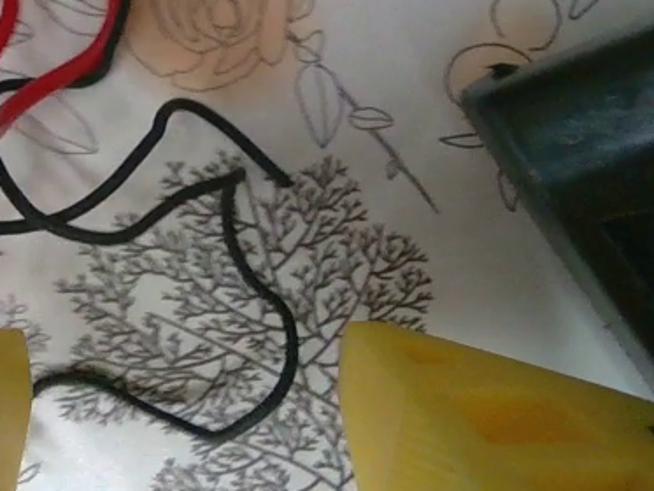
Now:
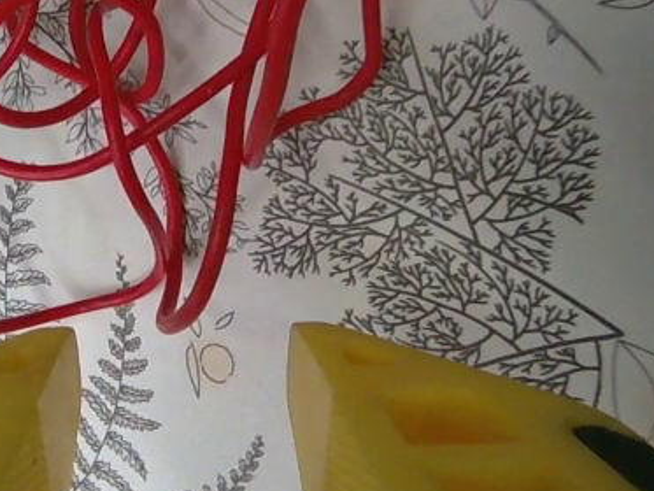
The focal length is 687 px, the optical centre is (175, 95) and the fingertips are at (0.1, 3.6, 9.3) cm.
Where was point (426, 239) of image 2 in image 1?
[254, 384]
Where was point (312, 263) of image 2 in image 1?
[129, 410]
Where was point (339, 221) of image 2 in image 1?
[159, 364]
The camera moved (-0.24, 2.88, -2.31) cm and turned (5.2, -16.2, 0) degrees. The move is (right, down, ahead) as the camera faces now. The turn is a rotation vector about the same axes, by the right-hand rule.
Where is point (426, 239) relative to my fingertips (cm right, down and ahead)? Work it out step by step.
In image 1: (254, 384)
Lens distortion: small
Without the rotation = (254, 384) rotated by (-5.2, 16.2, 0) degrees = (472, 488)
Disparity in y = 488 − 239 = 249 px
Pixels from centre = 488 − 95 = 393 px
Depth = (focal length × move down − pixels from centre × move ahead) / disparity = (687 × 2.88 − 393 × (-2.31)) / 249 = (1978.56 − (-907.83)) / 249 = 2886.39 / 249 = 11.6 cm
Right of the camera = (x − centre x) × depth / focal length = (426 − 175) × 11.6 / 687 = 4.2 cm
Down from the camera = (y − centre y) × depth / focal length = (239 − 95) × 11.6 / 687 = 2.4 cm
Offset = (right, down, depth) − fingertips = (4.2, 2.4, 11.6) − (0.1, 3.6, 9.3) = (4.1, -1.2, 2.3) cm
Is that point where the fingertips would close? no
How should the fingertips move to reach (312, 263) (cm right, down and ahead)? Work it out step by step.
In image 1: (129, 410)
Lens distortion: small
Without the rotation = (129, 410) rotated by (-5.2, 16.2, 0) degrees = (328, 497)
Disparity in y = 497 − 263 = 234 px
Pixels from centre = 497 − 95 = 402 px
Depth = (focal length × move down − pixels from centre × move ahead) / disparity = (687 × 2.88 − 402 × (-2.31)) / 234 = (1978.56 − (-928.62)) / 234 = 2907.18 / 234 = 12.4 cm
Right of the camera = (x − centre x) × depth / focal length = (312 − 175) × 12.4 / 687 = 2.5 cm
Down from the camera = (y − centre y) × depth / focal length = (263 − 95) × 12.4 / 687 = 3.0 cm
Offset = (right, down, depth) − fingertips = (2.5, 3.0, 12.4) − (0.1, 3.6, 9.3) = (2.4, -0.6, 3.1) cm
Is that point where the fingertips would close? no
